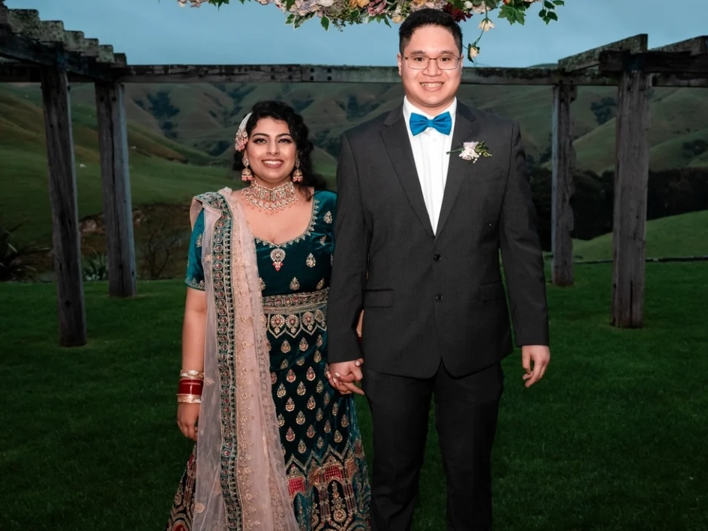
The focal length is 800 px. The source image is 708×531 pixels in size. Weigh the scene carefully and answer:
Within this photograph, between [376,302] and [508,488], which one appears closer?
[376,302]

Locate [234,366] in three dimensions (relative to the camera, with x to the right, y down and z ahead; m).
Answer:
(-0.44, 0.38, 2.99)

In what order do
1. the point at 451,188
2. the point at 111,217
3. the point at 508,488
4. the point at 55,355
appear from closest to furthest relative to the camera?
the point at 451,188
the point at 508,488
the point at 55,355
the point at 111,217

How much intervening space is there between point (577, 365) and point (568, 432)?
210 cm

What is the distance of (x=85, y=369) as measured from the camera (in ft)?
29.8

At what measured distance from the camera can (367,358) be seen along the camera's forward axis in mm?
2887

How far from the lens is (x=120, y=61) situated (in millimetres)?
12228

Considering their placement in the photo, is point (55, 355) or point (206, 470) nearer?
point (206, 470)

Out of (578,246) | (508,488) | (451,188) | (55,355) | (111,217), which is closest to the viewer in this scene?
(451,188)

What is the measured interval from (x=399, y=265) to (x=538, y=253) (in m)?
0.49

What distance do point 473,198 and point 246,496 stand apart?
137 cm

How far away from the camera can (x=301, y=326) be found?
3104mm

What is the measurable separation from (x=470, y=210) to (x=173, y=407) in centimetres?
553

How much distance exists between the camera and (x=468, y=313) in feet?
9.27

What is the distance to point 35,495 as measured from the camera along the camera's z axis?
5724 millimetres

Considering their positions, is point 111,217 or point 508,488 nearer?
point 508,488

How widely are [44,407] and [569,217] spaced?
9227 mm

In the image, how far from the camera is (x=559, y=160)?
45.2ft

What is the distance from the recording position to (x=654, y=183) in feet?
144

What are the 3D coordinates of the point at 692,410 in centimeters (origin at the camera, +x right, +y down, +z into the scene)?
(307, 132, 711)

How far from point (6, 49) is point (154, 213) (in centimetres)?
2888

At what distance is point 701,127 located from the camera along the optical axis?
249 ft

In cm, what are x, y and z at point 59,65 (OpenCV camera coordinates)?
(-352, -239, 981)
